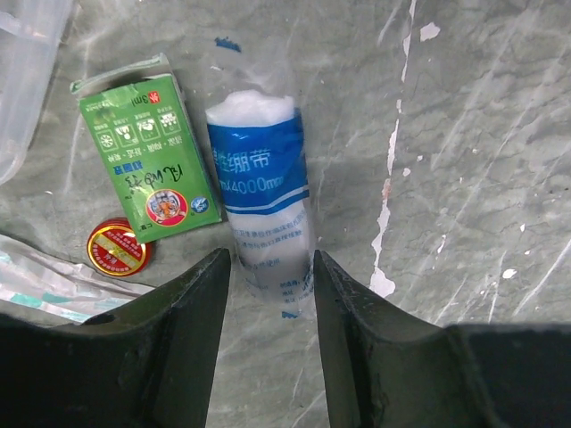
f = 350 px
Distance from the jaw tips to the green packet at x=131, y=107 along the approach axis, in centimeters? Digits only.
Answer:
2.0
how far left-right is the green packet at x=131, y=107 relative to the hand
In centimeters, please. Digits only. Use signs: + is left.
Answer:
+5.3
